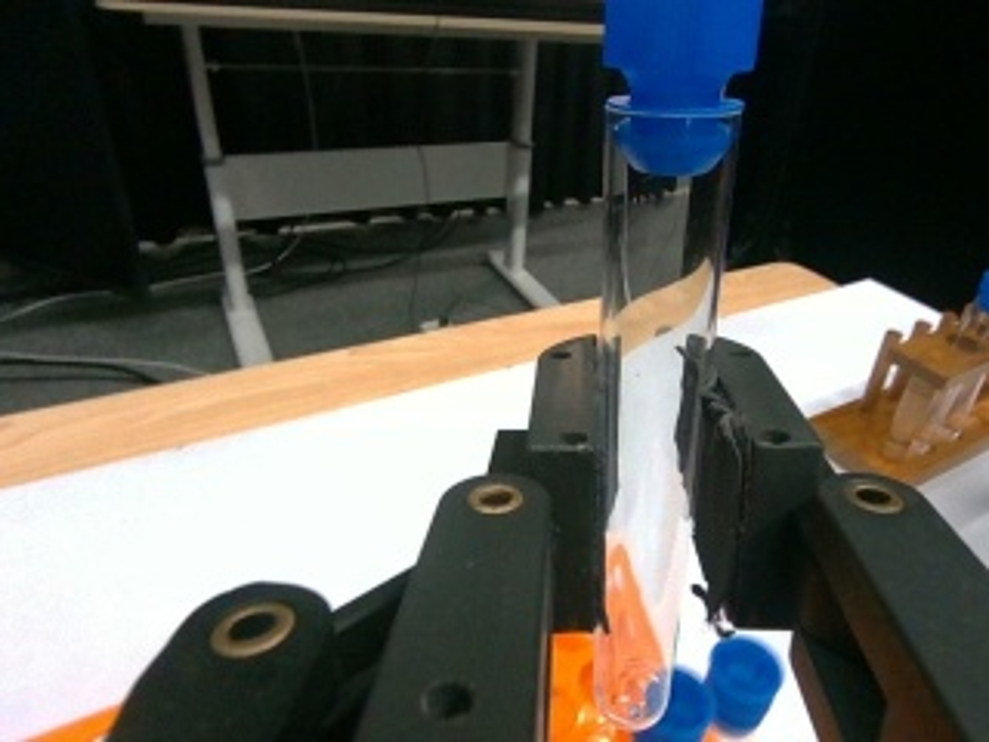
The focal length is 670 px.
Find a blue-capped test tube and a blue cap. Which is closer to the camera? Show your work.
Blue-capped test tube: pixel (659, 282), depth ≈ 7.4 cm
Blue cap: pixel (743, 681), depth ≈ 14.9 cm
Comparison: 7.4 < 14.9
Closer: blue-capped test tube
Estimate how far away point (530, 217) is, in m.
2.46
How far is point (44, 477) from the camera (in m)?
0.35
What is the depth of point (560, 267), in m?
2.13
